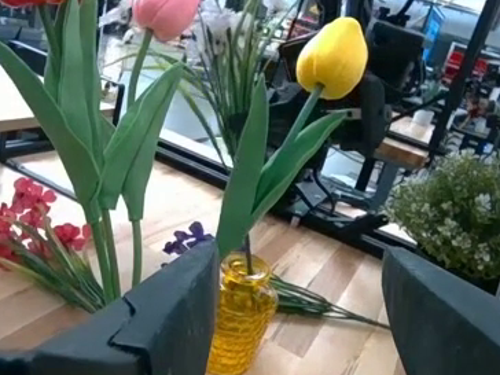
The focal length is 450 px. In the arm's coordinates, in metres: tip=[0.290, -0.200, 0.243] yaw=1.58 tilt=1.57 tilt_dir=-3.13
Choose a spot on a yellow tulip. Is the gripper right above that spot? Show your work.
Yellow tulip: pixel (333, 61)
Where the gripper would land: below the image
Offset right in the image ≈ 0.008 m
Offset up in the image ≈ 0.125 m
Image right, in the arm's axes = (cos(yaw), sin(yaw)) = (cos(1.58), sin(1.58)) = (-0.009, 1.000)
Image up, in the arm's axes = (-sin(yaw), cos(yaw)) = (-1.000, -0.009)
Move = offset right × image right + offset up × image up = 0.008 × (-0.009, 1.000) + 0.125 × (-1.000, -0.009) = (-0.125, 0.007) m
Target = tip + move = (0.290, -0.200) + (-0.125, 0.007) = (0.165, -0.193) m
Distance to move = √((-0.125)² + 0.007²) = 0.125 m
Lined up (within 0.02 m)? 0.125 ≥ 0.02, so no
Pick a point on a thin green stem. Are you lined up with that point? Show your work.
Thin green stem: pixel (146, 37)
Where the gripper would land: below the image
Offset right in the image ≈ -0.089 m
Offset up in the image ≈ 0.161 m
Image right, in the arm's axes = (cos(yaw), sin(yaw)) = (cos(1.58), sin(1.58)) = (-0.009, 1.000)
Image up, in the arm's axes = (-sin(yaw), cos(yaw)) = (-1.000, -0.009)
Move = offset right × image right + offset up × image up = -0.089 × (-0.009, 1.000) + 0.161 × (-1.000, -0.009) = (-0.160, -0.090) m
Target = tip + move = (0.290, -0.200) + (-0.160, -0.090) = (0.130, -0.290) m
Distance to move = √((-0.160)² + (-0.090)²) = 0.184 m
Lined up (within 0.02 m)? 0.184 ≥ 0.02, so no
